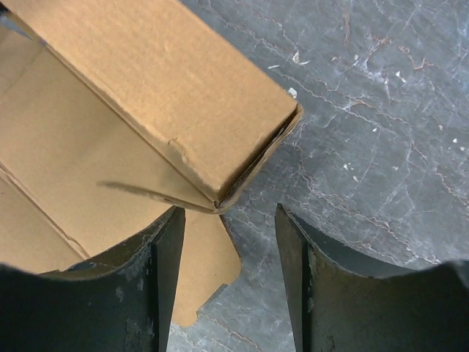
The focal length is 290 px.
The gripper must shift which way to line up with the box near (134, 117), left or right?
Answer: left
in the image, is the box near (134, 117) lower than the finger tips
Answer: no
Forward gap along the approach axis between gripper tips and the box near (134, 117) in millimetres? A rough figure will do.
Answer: 5
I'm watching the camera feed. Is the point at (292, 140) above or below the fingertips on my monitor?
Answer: above
